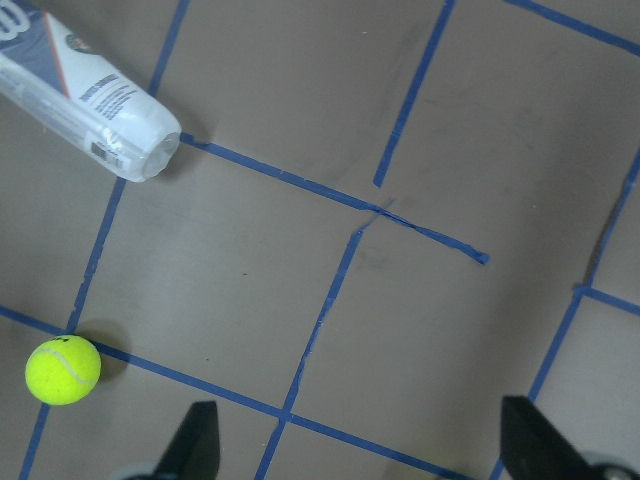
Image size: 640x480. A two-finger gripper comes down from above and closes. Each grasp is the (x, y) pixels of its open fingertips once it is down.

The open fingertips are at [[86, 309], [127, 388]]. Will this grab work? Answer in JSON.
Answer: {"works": false, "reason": "misses"}

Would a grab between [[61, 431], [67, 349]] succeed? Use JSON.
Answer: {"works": false, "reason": "finger_hits_object"}

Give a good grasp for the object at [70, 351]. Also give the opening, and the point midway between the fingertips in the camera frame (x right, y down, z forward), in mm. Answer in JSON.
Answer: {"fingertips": [[42, 331], [94, 400]], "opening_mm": 86, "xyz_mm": [-251, 124, 461]}

